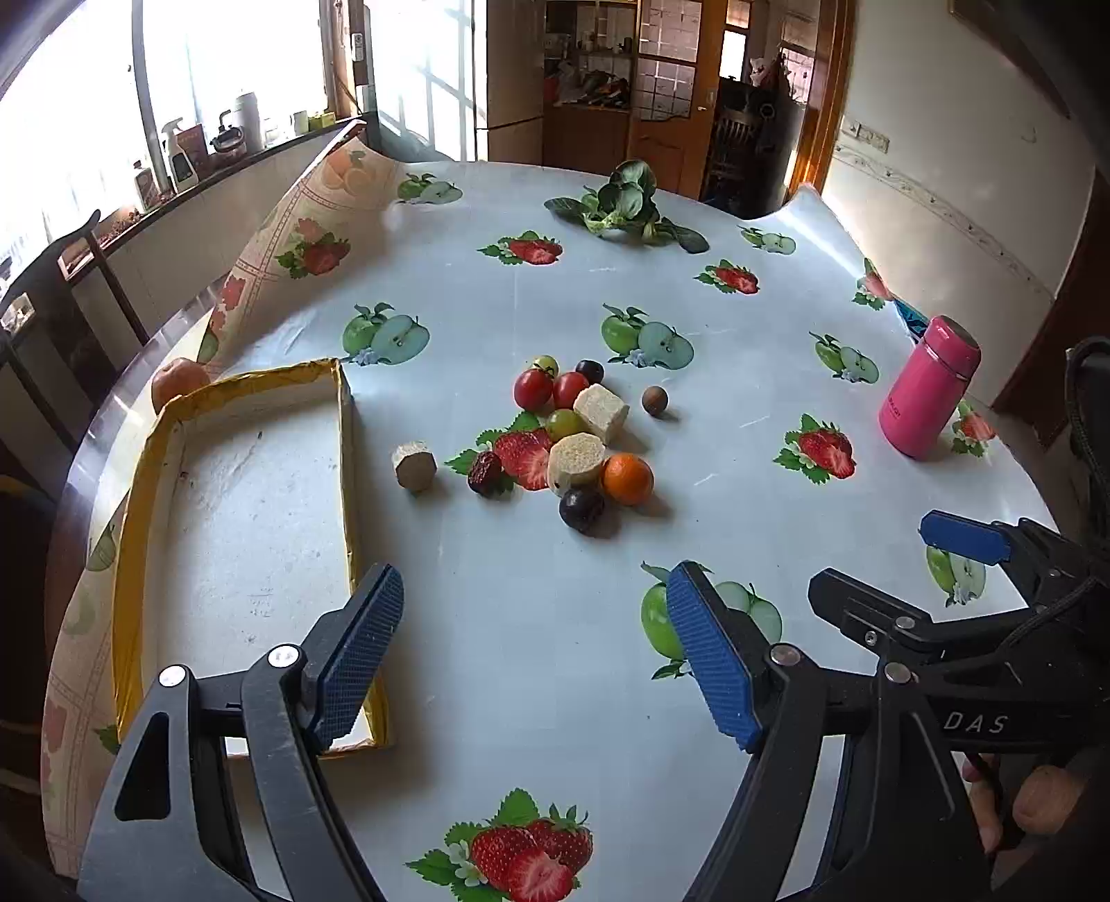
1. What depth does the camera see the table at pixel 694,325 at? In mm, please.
About 410 mm from the camera.
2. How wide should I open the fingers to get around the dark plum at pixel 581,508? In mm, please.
It's about 28 mm across.
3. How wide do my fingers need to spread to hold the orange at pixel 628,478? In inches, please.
roughly 1.4 in
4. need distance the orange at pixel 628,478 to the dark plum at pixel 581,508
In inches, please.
Around 1.4 in.
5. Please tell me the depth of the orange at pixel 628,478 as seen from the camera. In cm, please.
About 26.7 cm from the camera.
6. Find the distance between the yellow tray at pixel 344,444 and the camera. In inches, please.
Maybe 10.7 in.
